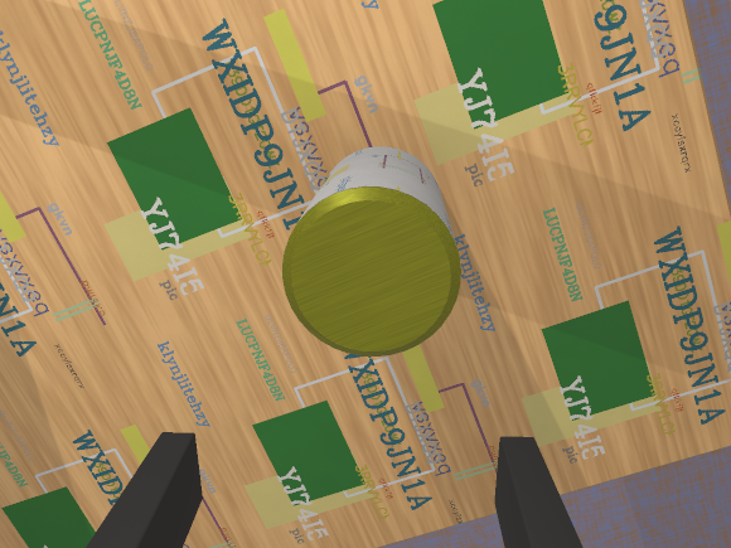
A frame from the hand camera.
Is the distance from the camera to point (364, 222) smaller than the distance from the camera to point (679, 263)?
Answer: Yes.
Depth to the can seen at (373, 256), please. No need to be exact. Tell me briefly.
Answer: Maybe 22 centimetres.
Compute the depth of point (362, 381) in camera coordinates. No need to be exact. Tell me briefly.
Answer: The depth is 38 centimetres.
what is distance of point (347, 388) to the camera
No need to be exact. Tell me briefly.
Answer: About 38 centimetres.
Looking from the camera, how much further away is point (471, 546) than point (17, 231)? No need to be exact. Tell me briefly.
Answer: Around 113 centimetres, I think.
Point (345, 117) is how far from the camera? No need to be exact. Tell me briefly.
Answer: About 33 centimetres from the camera.
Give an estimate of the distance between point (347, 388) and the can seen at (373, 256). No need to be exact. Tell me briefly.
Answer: I get 17 centimetres.
